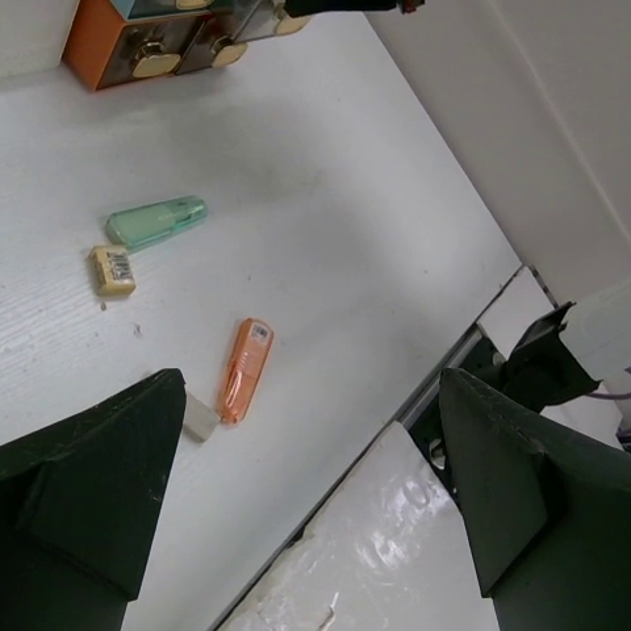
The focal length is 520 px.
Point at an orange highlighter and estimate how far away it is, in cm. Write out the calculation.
Location: (253, 345)
Endpoints: (230, 424), (259, 321)
Apparent size = √((259 − 230)² + (424 − 321)²) = 107 px
Actual size ≈ 8.3 cm
Depth = focal length × actual size / apparent size = 520 × 8.3 / 107 = 40.3 cm
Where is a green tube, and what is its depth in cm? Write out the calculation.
Location: (142, 226)
Endpoints: (152, 203), (161, 239)
Apparent size = √((161 − 152)² + (239 − 203)²) = 37 px
Actual size ≈ 2.8 cm
Depth = focal length × actual size / apparent size = 520 × 2.8 / 37 = 39.4 cm
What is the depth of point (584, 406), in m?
0.718
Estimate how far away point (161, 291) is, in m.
0.376
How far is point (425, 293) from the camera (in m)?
0.580
